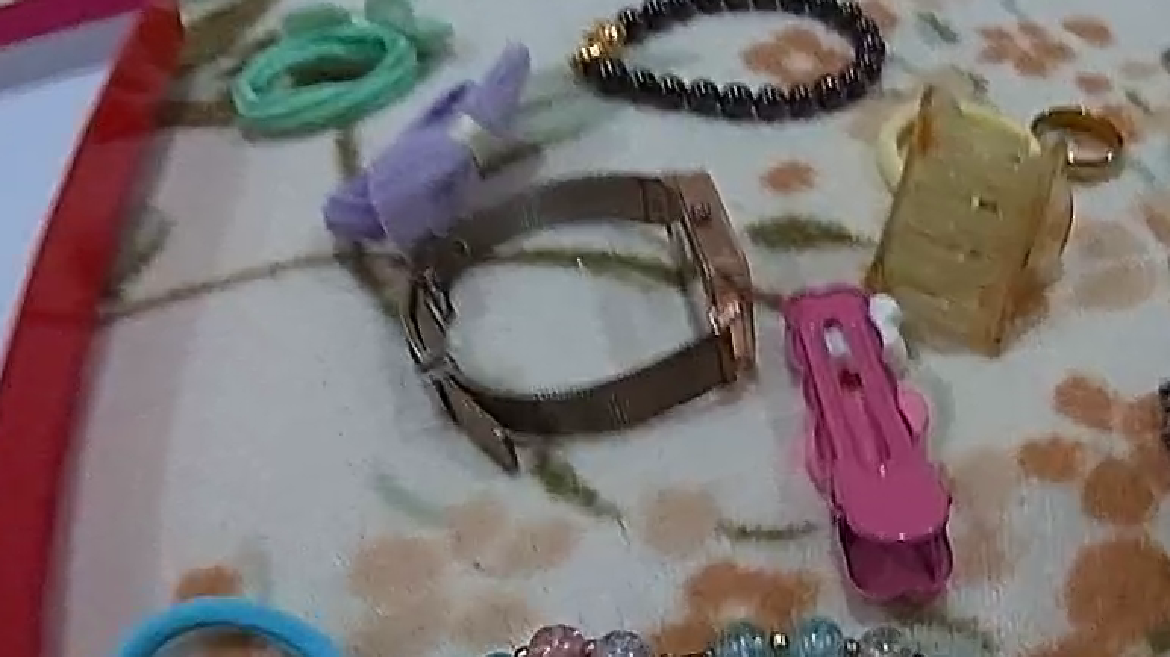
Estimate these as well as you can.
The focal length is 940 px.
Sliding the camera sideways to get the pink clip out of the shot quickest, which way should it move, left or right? left
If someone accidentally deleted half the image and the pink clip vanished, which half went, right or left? right
